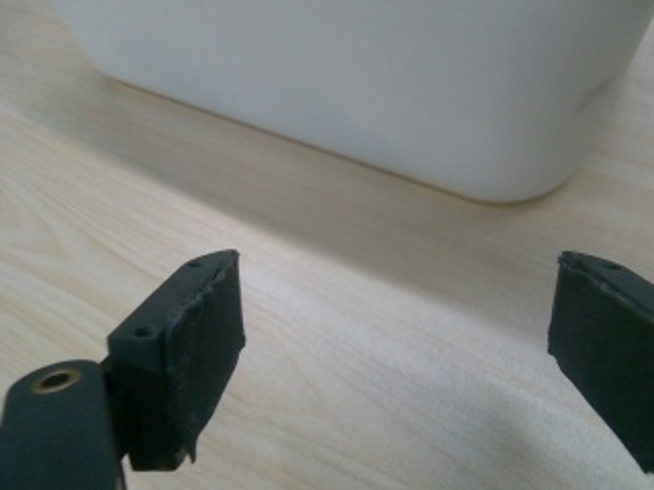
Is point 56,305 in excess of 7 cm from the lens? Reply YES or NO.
YES
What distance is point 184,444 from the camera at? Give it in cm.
Approximately 7.1 cm
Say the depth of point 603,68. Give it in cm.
Approximately 11.4 cm
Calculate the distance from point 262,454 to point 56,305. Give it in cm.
Approximately 10.2 cm
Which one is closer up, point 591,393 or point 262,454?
Point 591,393
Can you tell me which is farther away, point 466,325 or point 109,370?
Point 466,325
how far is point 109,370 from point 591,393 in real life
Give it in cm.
Approximately 8.6 cm
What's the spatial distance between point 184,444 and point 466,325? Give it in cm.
Approximately 9.9 cm
